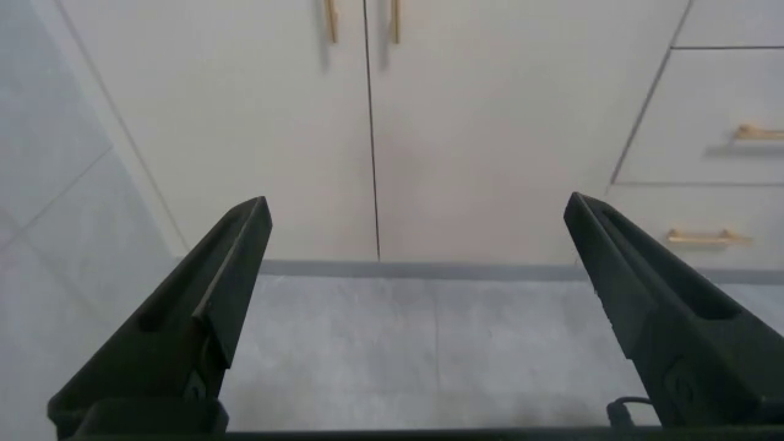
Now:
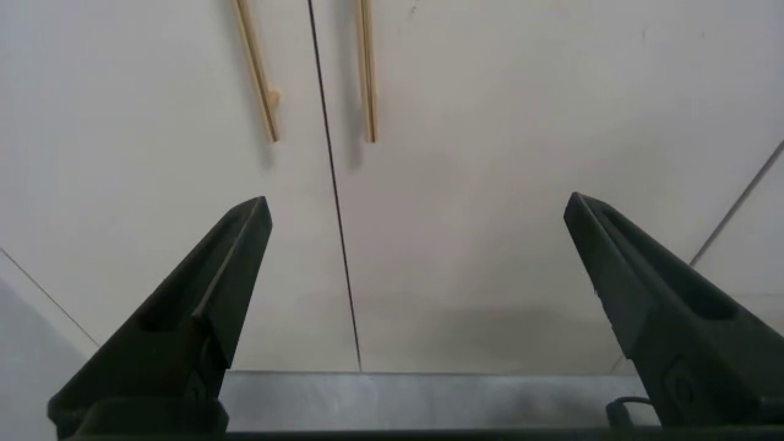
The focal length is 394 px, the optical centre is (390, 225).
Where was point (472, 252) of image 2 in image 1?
[459, 139]
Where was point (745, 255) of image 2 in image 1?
[652, 148]
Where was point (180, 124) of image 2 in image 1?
[280, 34]
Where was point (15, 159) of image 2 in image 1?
[174, 59]
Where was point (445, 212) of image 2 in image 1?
[440, 103]
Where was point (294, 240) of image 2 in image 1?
[340, 126]
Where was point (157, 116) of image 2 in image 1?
[267, 29]
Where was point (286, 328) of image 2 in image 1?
[325, 211]
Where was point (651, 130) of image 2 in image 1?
[566, 42]
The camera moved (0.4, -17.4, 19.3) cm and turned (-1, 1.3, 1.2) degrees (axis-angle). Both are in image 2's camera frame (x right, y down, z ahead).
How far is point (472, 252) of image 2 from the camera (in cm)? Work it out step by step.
In image 1: (459, 139)
Lens distortion: small
Without the rotation = (459, 139) rotated by (1, -1.3, -1.2) degrees = (448, 131)
Parallax in y = 131 − 252 = -121 px
Pixels from centre = 131 − 225 = -94 px
Depth = (focal length × move down − pixels from centre × move ahead) ÷ parallax = (394 × (-17.4) − (-94) × 19.3) ÷ (-121) = (-6855.6 − (-1814.2)) ÷ (-121) = -5041.4 ÷ (-121) = 41.7 cm
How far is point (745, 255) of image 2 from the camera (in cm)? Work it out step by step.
In image 1: (652, 148)
Lens distortion: too large to triangulate
Depth by eye ≈ 42.5 cm
